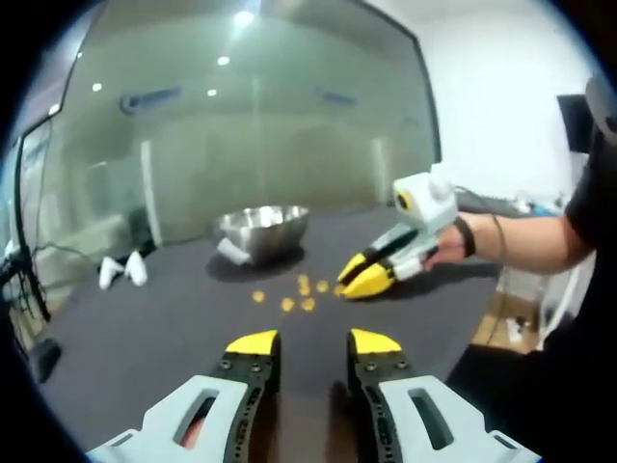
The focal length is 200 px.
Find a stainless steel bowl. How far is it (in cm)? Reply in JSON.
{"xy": [266, 231], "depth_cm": 30.4}
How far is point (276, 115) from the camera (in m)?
0.679
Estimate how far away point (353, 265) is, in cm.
27.9
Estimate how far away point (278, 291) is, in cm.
28.4
